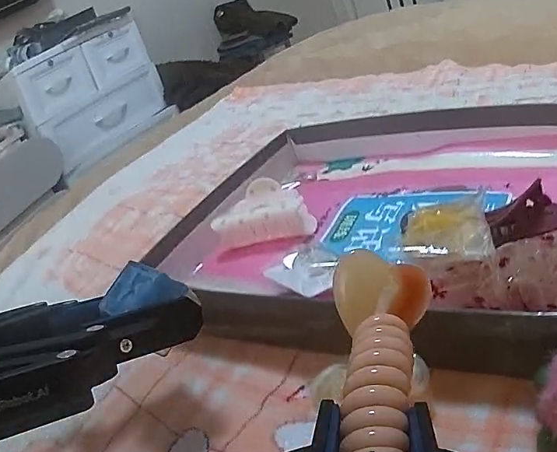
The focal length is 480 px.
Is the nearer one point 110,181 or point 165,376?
point 165,376

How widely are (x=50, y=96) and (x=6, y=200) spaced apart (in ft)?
1.266

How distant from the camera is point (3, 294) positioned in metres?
0.498

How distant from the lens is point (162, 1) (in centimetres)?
219.5

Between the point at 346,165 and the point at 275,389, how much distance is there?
0.248 m

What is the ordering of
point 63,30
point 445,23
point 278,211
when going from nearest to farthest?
point 278,211
point 445,23
point 63,30

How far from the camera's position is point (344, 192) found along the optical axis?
1.240 ft

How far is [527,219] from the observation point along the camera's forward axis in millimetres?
214

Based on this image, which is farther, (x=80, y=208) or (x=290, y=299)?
(x=80, y=208)

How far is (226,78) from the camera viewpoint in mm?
1838

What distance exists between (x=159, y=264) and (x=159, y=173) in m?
0.308

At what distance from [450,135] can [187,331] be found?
10.77 inches

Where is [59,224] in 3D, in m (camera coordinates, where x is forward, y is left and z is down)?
(0.626, 0.311, -0.012)

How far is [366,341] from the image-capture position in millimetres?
124

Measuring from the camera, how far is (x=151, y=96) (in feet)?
5.783

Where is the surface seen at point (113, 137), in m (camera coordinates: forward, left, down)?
(1.637, 0.601, -0.329)

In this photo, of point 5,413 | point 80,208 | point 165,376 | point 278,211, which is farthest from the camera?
point 80,208

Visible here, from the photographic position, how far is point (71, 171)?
4.961 feet

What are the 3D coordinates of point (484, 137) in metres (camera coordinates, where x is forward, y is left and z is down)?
(0.351, -0.159, -0.075)

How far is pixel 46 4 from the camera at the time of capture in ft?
5.568

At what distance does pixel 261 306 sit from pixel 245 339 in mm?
42

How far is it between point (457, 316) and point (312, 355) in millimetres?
89
